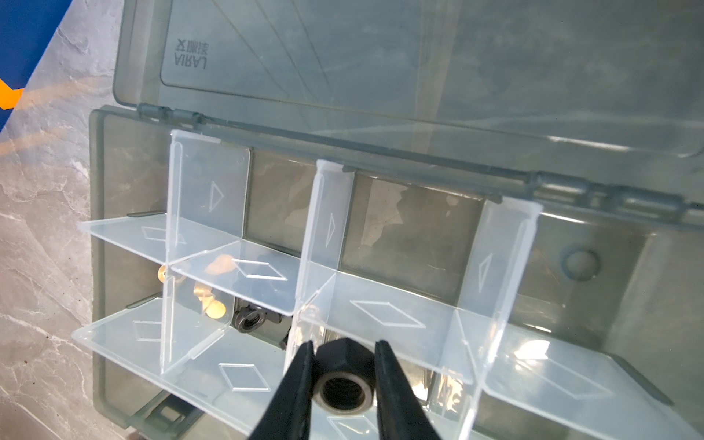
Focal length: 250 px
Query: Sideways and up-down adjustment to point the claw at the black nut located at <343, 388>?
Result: right: 0.001 m and down: 0.007 m
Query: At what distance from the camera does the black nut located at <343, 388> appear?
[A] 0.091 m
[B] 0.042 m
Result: [A]
